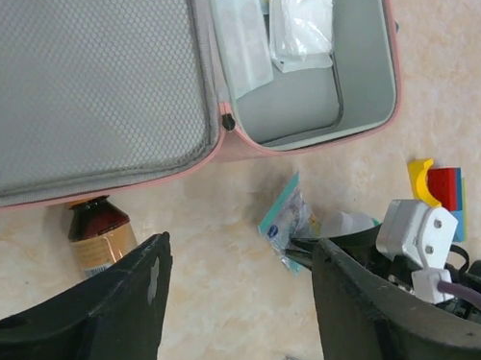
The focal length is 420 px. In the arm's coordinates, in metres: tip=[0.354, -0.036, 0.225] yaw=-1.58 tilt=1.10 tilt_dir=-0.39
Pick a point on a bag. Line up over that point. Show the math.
Bag: at (25, 88)
Spot straight below the gripper: (93, 243)
Offset right in the image ≈ -0.050 m
Offset up in the image ≈ 0.096 m
Image right, in the arm's axes = (cos(yaw), sin(yaw)) = (cos(-1.58), sin(-1.58)) = (-0.009, -1.000)
Image up, in the arm's axes = (-sin(yaw), cos(yaw)) = (1.000, -0.009)
Move = offset right * image right + offset up * image up = -0.050 * (-0.009, -1.000) + 0.096 * (1.000, -0.009) = (0.096, 0.049) m
New position = tip + move = (0.354, -0.036) + (0.096, 0.049) = (0.450, 0.013) m
Length of the move = sqrt(0.096^2 + 0.049^2) = 0.108 m
Lined up already (within 0.02 m)? 0.108 >= 0.02, so no
